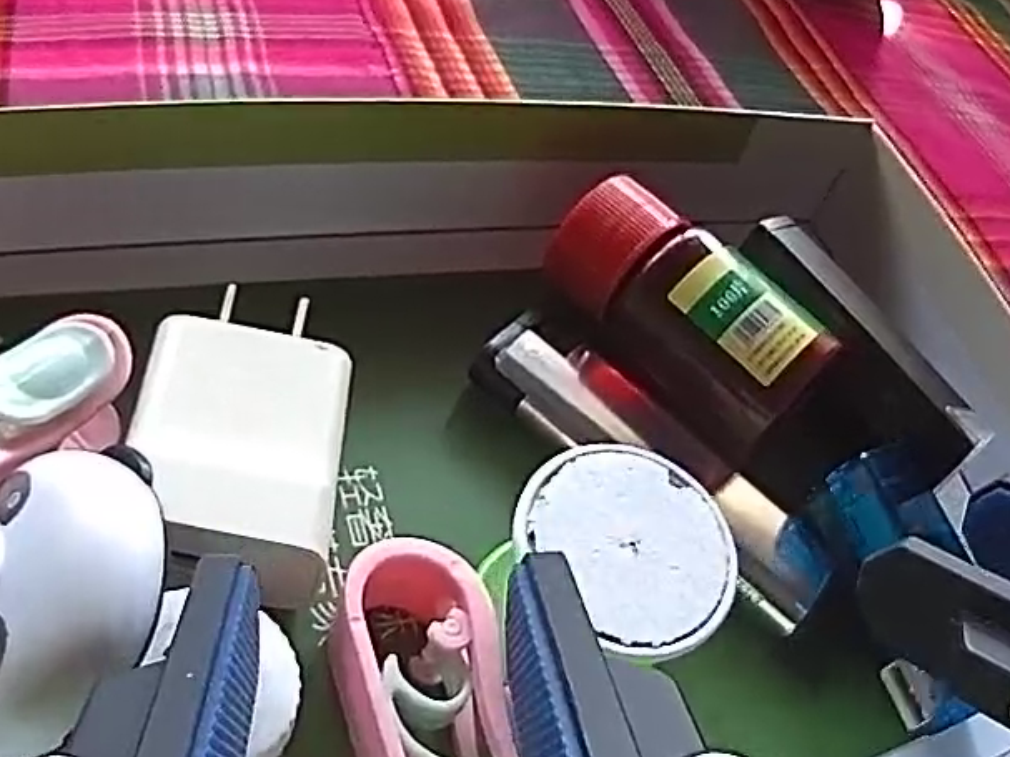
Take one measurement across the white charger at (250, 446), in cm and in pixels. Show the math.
Actual size ~ 3.2 cm
Opposite edges: (129, 429), (339, 459)
Size in pixels = sqrt((339 - 129)**2 + (459 - 429)**2) = 212 px
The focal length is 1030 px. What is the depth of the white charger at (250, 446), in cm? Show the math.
Distance from the camera = focal length * actual size / size in pixels = 1030 * 3.2 / 212 = 15.5 cm
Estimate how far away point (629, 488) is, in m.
0.142
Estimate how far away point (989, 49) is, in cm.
38.1
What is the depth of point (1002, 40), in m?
0.393
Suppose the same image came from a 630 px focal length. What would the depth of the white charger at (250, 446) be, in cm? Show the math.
Distance from the camera = focal length * actual size / size in pixels = 630 * 3.2 / 212 = 9.5 cm
